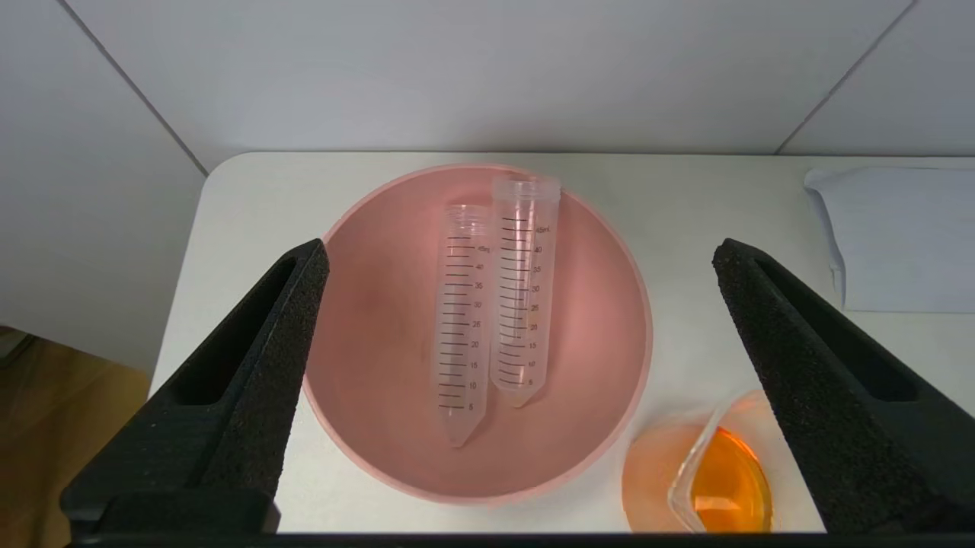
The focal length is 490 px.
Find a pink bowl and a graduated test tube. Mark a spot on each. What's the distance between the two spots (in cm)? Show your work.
Pink bowl: at (533, 444), depth ~ 22.6 cm
Graduated test tube: at (461, 328), depth ~ 23.8 cm
Offset in the image plane ~ 6.2 cm
Depth offset = 23.8 - 22.6 = 1.2 cm
Straight-line distance = sqrt(offset in the image plane**2 + depth offset**2) = sqrt(6.2**2 + 1.2**2) = 6.3 cm
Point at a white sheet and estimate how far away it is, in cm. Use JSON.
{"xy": [895, 211], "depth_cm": 31.5}
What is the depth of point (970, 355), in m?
0.281
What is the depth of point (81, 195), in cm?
37.2
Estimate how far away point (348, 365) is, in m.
0.230
